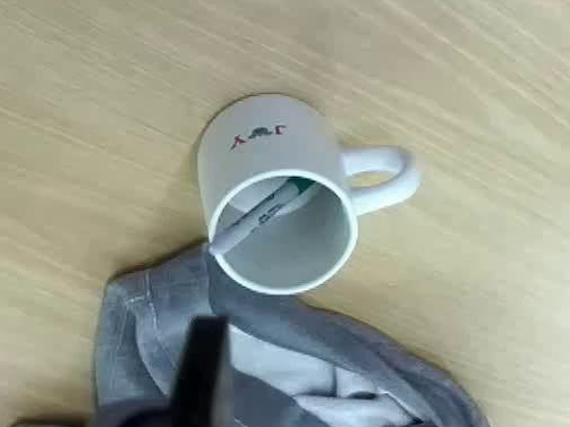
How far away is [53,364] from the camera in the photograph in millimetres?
661

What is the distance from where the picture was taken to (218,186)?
19.62 inches

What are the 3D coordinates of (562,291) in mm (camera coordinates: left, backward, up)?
(-226, -672, -64)

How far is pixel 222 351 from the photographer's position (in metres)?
0.141

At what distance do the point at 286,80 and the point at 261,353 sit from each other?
8.81 inches

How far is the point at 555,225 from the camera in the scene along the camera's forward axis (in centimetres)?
64.0

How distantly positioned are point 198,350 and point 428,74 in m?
0.458

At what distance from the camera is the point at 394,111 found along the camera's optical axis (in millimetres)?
579

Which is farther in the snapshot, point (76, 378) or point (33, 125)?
point (76, 378)

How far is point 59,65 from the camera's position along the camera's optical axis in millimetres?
540

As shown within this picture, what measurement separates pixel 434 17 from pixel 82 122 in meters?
0.243

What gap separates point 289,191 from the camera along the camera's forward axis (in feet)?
1.751

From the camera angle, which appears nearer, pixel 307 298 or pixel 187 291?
pixel 187 291

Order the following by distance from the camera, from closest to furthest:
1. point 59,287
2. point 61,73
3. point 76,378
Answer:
point 61,73, point 59,287, point 76,378

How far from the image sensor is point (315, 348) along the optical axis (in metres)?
0.641

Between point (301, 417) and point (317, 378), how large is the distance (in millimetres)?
35

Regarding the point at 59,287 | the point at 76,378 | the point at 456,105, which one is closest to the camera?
the point at 456,105

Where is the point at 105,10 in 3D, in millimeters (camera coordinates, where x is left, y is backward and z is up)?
(111, -527, 126)

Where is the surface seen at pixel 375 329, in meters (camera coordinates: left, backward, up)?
(-0.073, -0.668, -0.094)

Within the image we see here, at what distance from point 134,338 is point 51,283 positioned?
0.246 feet

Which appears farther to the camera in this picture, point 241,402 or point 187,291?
point 241,402

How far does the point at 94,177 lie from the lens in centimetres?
58.3

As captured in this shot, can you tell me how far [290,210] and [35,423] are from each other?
30.2 centimetres
